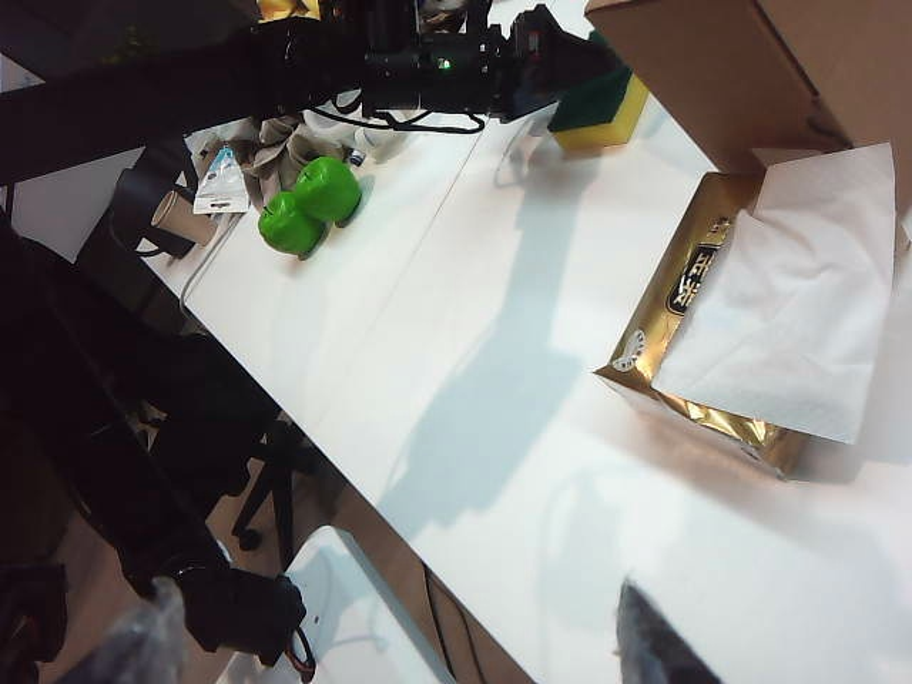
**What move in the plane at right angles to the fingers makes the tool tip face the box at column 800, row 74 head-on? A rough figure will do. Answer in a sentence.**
For a straight-on approach to the box at column 800, row 74, shift the end effector 0.14 metres right and 0.04 metres up.

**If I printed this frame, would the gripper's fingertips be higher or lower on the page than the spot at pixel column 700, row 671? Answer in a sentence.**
The gripper's fingertips are higher in the frame.

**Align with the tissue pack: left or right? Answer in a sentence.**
With the gripper as reference, the tissue pack sits to the right.

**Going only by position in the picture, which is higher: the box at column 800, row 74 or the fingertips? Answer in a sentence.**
In the picture, the box at column 800, row 74 appears higher than the fingertips.

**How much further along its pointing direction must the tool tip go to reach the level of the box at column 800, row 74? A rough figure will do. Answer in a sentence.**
In the gripper's forward direction, the gap from the tips to the box at column 800, row 74 measures 0.22 metres.

